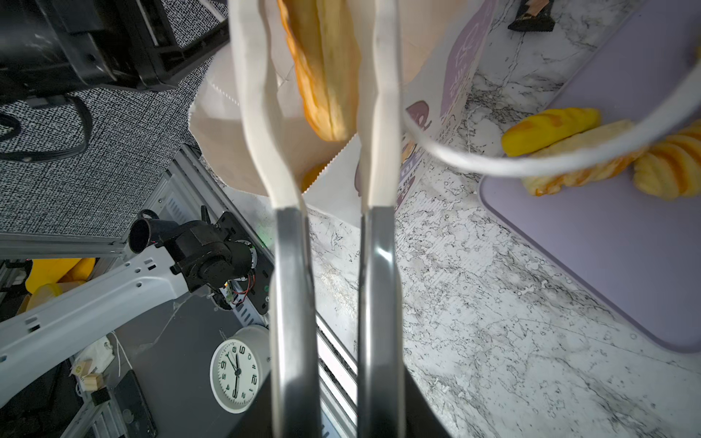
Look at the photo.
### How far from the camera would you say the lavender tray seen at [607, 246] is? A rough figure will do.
~29 cm

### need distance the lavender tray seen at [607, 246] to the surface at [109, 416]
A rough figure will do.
~94 cm

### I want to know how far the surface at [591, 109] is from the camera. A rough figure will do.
~29 cm

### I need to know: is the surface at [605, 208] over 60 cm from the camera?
No

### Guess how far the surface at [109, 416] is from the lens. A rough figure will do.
~54 cm

